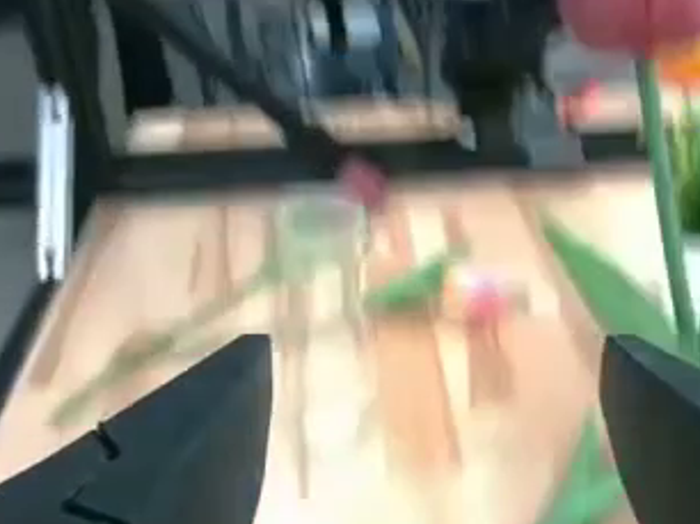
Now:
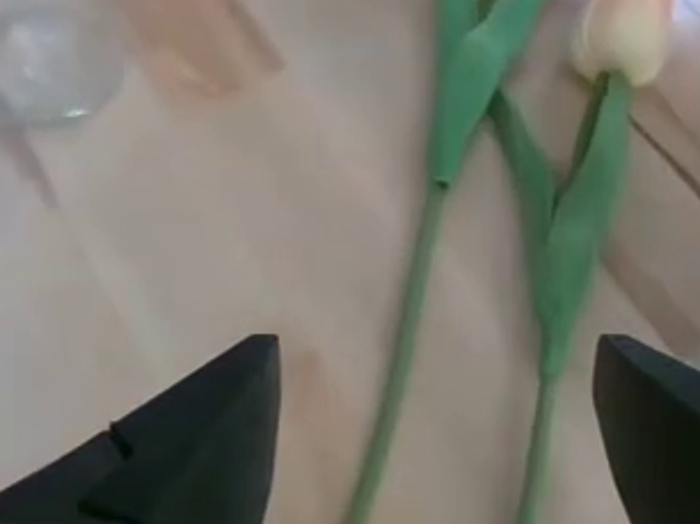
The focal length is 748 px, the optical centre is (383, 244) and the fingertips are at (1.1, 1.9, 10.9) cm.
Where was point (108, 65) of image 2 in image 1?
[366, 435]
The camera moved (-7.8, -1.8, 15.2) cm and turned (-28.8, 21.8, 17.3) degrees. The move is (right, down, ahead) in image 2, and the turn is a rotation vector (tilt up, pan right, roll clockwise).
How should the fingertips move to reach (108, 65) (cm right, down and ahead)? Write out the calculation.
Same point in image 1: (366, 435)
Lens distortion: small
Corrected for the turn = (366, 435) rotated by (28.8, -21.8, -17.3) degrees = (66, 95)
Disparity in x = 66 - 108 = -42 px
Pixels from centre = 66 - 383 = -317 px
Depth = (focal length * move right - pixels from centre * move ahead) / disparity = (748 * (-7.8) - (-317) * 15.2) / (-42) = (-5834.4 - (-4818.4)) / (-42) = -1016 / (-42) = 24.2 cm
Right of the camera = (x - centre x) * depth / focal length = (108 - 383) * 24.2 / 748 = -8.9 cm
Down from the camera = (y - centre y) * depth / focal length = (65 - 244) * 24.2 / 748 = -5.8 cm
From the fingertips = (right, down, depth) - fingertips = (-8.9, -5.8, 24.2) - (1.1, 1.9, 10.9) = (-10.0, -7.7, 13.3) cm
Would closing now pinch that exact spot? no
